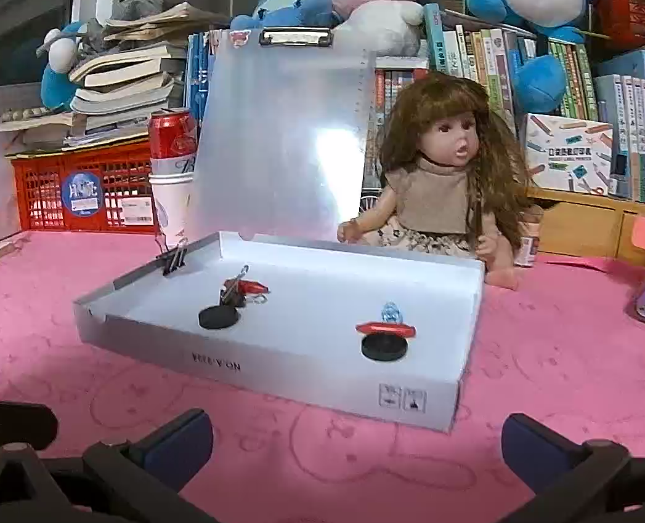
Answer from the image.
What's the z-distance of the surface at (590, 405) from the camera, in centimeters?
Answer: Roughly 25.6 centimeters.
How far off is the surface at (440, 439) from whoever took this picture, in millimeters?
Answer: Roughly 238 millimeters.
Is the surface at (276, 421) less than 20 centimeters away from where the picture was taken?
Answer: No.
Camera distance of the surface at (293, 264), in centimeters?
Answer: Roughly 49.5 centimeters.
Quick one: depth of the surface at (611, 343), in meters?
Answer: Roughly 0.333 meters.
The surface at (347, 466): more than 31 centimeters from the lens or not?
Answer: No.
